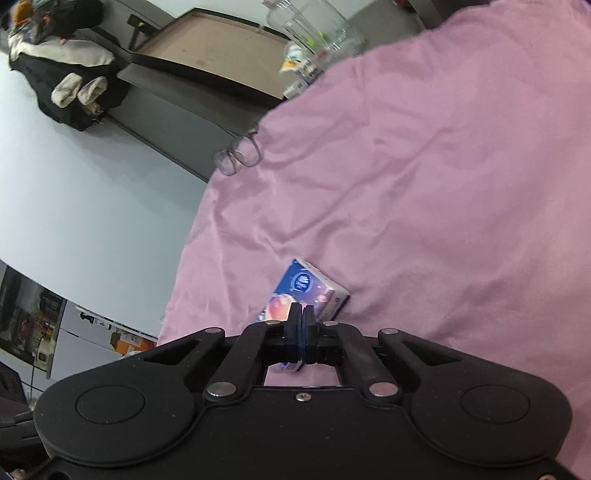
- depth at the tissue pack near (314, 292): 7.3 inches
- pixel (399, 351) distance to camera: 3.0 inches
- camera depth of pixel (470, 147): 6.0 inches
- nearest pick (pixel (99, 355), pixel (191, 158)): pixel (191, 158)
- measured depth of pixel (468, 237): 5.3 inches
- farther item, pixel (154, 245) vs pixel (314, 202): pixel (154, 245)
